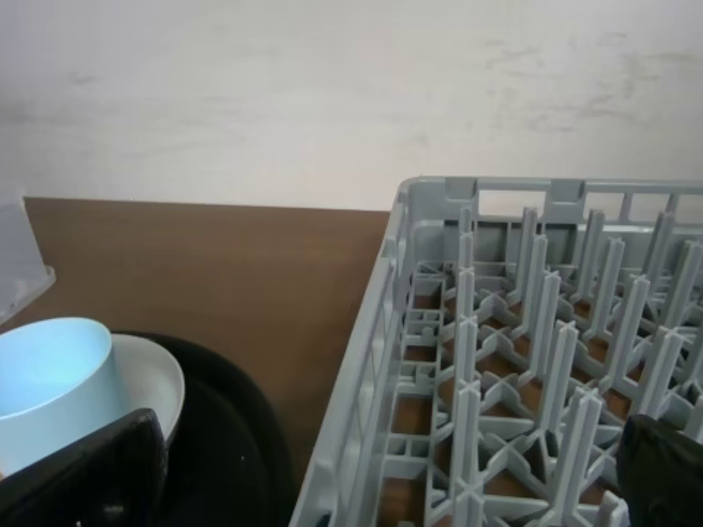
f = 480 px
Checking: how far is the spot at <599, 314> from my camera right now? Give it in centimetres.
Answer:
35.9 cm
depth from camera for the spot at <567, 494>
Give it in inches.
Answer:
9.0 in
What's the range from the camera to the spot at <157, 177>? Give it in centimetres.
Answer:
70.1 cm
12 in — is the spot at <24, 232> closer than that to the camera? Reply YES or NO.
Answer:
NO
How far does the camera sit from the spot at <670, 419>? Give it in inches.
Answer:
11.1 in
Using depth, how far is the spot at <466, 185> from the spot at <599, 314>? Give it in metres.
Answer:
0.162 m
